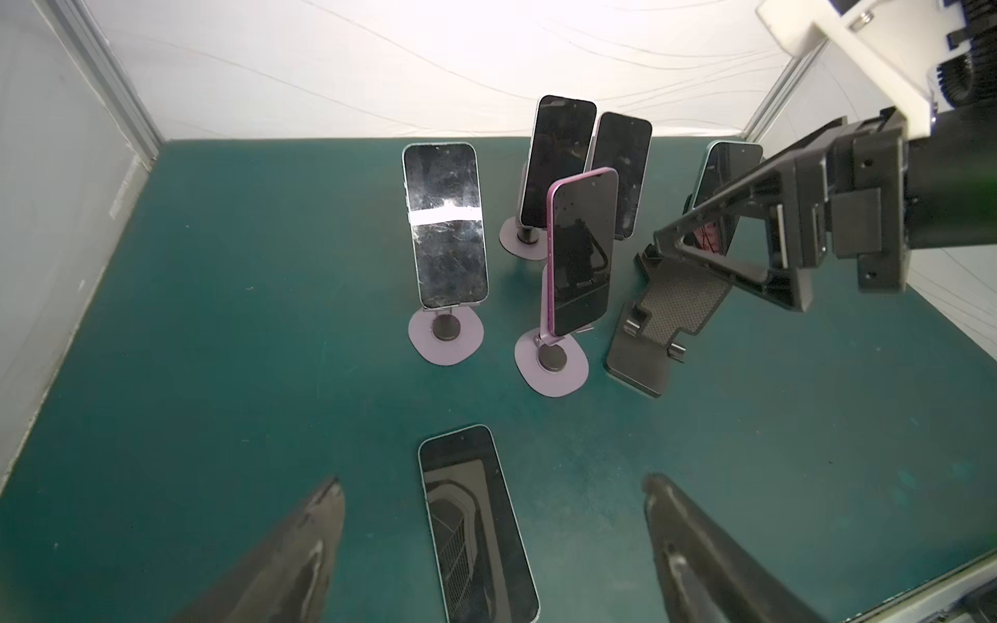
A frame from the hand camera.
### Someone who gets it right says the pink-edged phone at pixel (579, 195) is on which side of the gripper in the camera view, right or left?
Right.

### Which direction, left or right, do you sweep the pink-edged phone to get it closer to the gripper, as the camera sees it?
Left.

